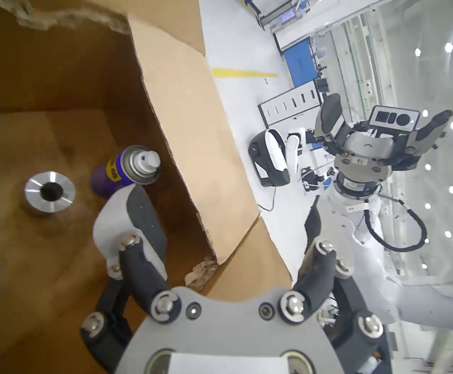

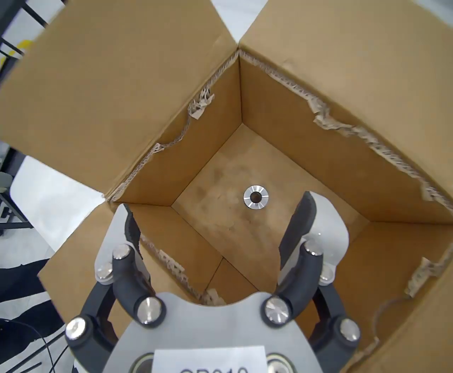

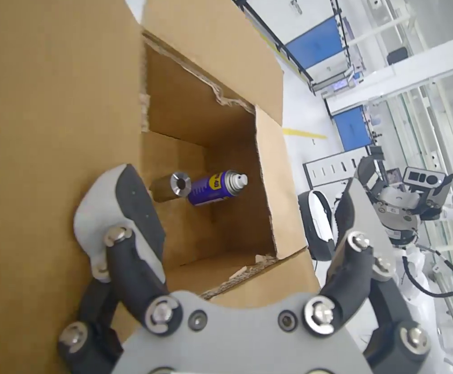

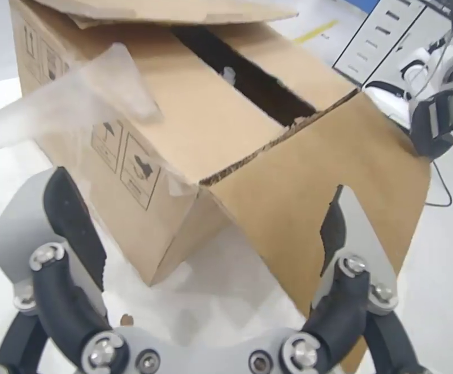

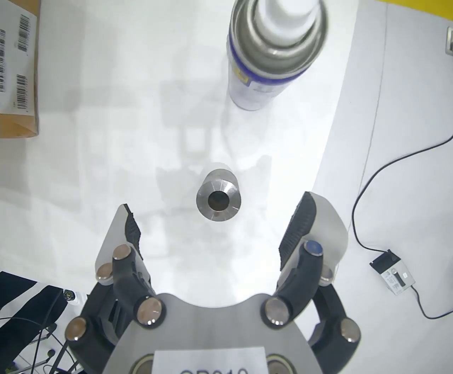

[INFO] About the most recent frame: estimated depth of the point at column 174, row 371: 4.7cm
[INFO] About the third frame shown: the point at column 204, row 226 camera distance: 40.6cm
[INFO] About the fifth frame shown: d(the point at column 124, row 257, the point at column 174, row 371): 4.6cm
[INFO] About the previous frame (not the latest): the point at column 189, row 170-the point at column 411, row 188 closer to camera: the point at column 189, row 170
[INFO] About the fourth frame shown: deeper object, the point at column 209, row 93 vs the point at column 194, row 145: the point at column 209, row 93
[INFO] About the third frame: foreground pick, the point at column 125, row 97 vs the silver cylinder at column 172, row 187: the point at column 125, row 97
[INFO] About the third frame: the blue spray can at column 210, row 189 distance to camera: 34.8cm
